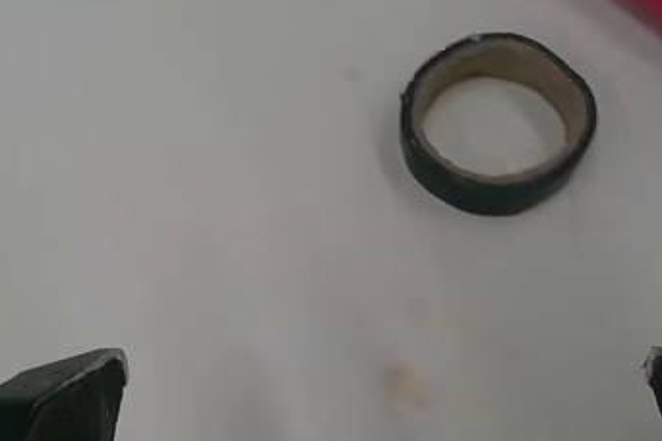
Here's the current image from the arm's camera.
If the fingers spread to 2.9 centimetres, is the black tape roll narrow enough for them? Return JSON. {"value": false}
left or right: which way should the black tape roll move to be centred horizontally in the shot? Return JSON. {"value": "left"}
